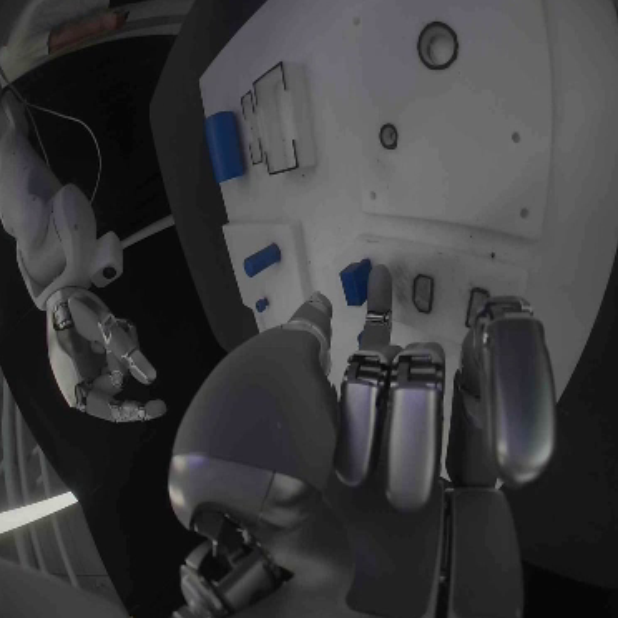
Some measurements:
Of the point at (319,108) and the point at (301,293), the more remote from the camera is the point at (301,293).
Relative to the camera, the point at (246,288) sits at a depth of 306 millimeters.
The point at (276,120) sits 153 millimeters from the camera.
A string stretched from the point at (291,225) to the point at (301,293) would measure 55 millimeters.
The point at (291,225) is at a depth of 201 millimeters.
